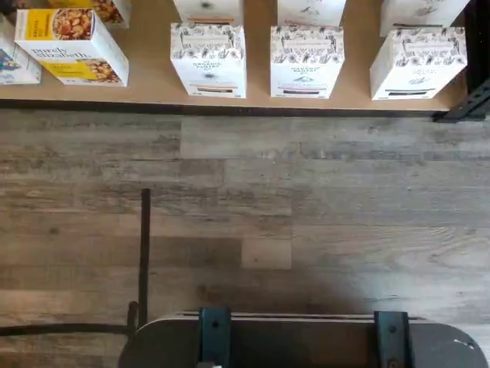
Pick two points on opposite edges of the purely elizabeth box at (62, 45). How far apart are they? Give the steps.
Physical size ≈ 18.0 cm
Endpoints: (16, 43), (119, 48)
Apparent size = √((119 − 16)² + (48 − 43)²) = 103 px
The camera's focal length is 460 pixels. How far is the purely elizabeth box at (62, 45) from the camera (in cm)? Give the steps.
Depth = focal length × physical size / apparent size = 460 × 18.0 / 103 = 80.4 cm
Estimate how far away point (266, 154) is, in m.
1.007
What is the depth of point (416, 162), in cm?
99.2
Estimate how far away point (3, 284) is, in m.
0.989
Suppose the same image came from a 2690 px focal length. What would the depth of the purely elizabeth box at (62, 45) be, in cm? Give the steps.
Depth = focal length × physical size / apparent size = 2690 × 18.0 / 103 = 470.1 cm
